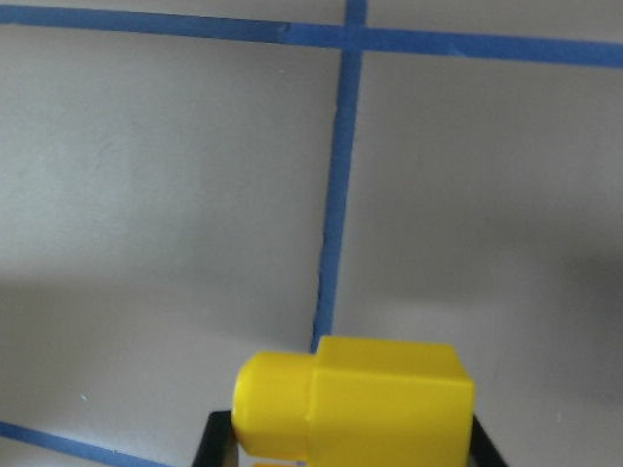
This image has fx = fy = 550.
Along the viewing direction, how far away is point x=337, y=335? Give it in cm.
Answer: Around 28.6 cm.
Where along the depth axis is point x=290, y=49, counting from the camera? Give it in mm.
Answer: Roughly 280 mm.
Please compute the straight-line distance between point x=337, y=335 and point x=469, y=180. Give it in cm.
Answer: It's about 10.2 cm.
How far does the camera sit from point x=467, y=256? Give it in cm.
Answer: Close to 27.1 cm.
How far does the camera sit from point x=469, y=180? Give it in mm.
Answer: I'd say 267 mm.
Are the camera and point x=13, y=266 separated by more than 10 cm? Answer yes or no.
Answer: Yes
